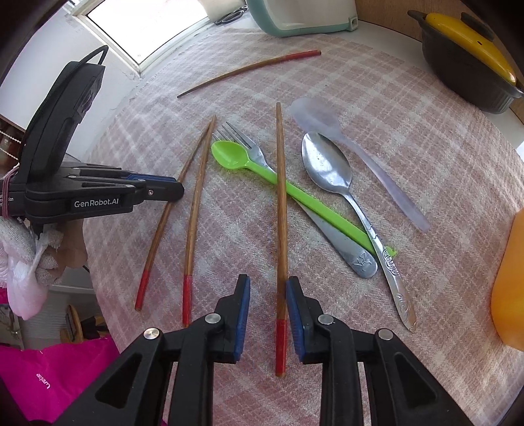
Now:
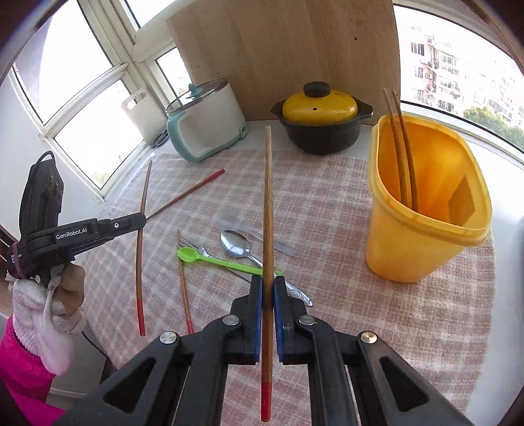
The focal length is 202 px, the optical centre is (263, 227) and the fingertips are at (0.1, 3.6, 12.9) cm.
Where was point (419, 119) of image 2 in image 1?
out of view
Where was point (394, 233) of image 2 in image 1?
out of view
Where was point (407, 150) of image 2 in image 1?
out of view
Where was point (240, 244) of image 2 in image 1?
[338, 167]
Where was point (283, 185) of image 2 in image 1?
[417, 106]
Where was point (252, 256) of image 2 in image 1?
[351, 198]
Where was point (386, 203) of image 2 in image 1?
out of view
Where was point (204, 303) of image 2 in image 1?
[234, 254]
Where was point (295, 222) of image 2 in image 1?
[433, 173]
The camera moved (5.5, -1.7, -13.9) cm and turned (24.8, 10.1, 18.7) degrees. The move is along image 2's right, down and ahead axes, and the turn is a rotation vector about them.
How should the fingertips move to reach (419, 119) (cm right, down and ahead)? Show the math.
Same point in image 1: out of view, so can't triangulate
Estimated depth ≈ 14.5 cm
Right of the camera ≈ 16.9 cm
Down from the camera ≈ -11.8 cm
Offset = (right, down, depth) − fingertips = (16.9, -11.8, 14.5) − (0.1, 3.6, 12.9) = (16.8, -15.4, 1.6) cm
Between the fingers? no
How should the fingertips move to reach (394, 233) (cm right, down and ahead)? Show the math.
Same point in image 1: out of view, so can't triangulate
Estimated depth ≈ 13.0 cm
Right of the camera ≈ 9.9 cm
Down from the camera ≈ 0.4 cm
Offset = (right, down, depth) − fingertips = (9.9, 0.4, 13.0) − (0.1, 3.6, 12.9) = (9.8, -3.2, 0.1) cm
Between the fingers? no
